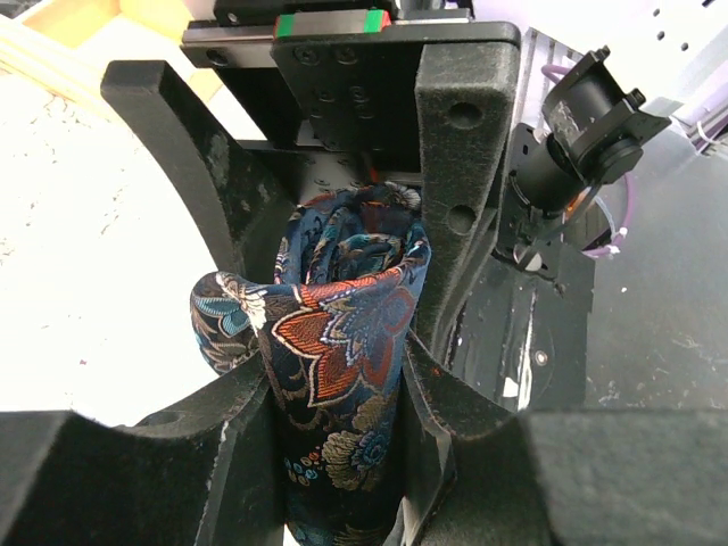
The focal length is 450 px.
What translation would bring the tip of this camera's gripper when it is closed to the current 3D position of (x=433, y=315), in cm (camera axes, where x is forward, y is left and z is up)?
(0.0, -2.9, 0.6)

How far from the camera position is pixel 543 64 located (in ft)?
1.98

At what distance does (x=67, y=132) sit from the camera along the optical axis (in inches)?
13.23

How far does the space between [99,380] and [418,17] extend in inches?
10.68

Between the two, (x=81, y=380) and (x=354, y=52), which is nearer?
(x=354, y=52)

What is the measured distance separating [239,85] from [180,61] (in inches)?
12.41

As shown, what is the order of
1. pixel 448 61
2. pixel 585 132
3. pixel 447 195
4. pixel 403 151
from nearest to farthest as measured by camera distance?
pixel 448 61
pixel 447 195
pixel 403 151
pixel 585 132

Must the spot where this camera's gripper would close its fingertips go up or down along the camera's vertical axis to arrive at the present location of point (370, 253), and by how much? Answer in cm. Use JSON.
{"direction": "up", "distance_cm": 2.6}

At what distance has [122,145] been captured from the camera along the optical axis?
34.6 cm

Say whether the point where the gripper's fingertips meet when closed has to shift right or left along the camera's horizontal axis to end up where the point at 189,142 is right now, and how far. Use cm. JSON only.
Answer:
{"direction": "left", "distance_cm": 4.4}

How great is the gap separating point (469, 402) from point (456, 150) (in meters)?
0.06

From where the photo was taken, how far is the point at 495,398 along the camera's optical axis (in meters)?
0.35

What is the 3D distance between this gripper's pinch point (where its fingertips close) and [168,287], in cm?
20.7

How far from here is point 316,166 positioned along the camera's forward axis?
0.517ft

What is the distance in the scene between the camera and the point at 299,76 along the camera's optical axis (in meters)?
0.12

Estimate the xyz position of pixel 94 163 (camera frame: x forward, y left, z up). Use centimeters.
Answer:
(33.2, 20.5, 8.7)

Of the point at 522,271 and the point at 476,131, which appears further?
the point at 522,271

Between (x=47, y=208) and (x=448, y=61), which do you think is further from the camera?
(x=47, y=208)

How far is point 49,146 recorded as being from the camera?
1.070ft

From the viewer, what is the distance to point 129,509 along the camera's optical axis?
0.097ft

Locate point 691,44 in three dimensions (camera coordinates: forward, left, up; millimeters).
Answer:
(294, -216, 156)

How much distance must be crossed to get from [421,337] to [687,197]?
58.1cm

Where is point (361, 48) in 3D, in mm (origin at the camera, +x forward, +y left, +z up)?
(104, 2, 54)

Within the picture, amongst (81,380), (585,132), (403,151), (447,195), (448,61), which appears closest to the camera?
(448,61)

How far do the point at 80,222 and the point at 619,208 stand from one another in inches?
21.03

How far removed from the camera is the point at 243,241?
0.15m

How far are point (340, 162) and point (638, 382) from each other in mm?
383
